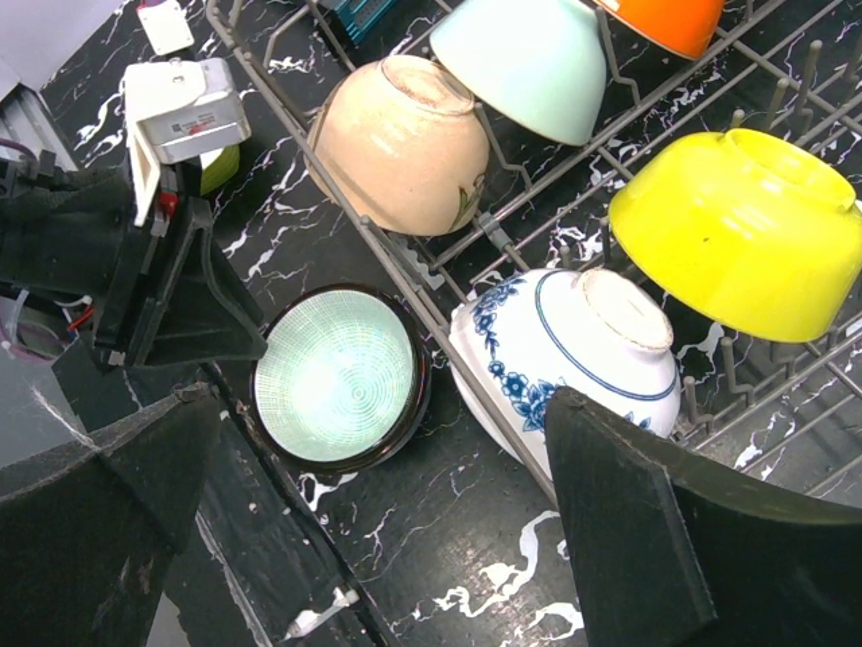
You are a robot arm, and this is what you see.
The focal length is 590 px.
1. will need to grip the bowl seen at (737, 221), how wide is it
9.8 centimetres or so.
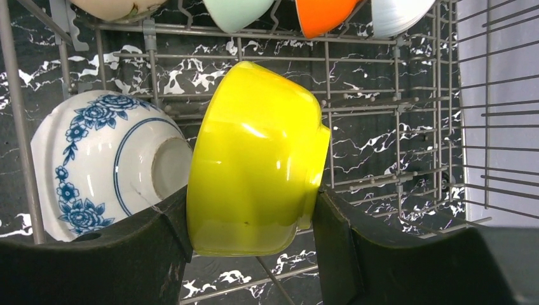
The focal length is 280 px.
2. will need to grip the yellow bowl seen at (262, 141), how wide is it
5.8 centimetres or so.
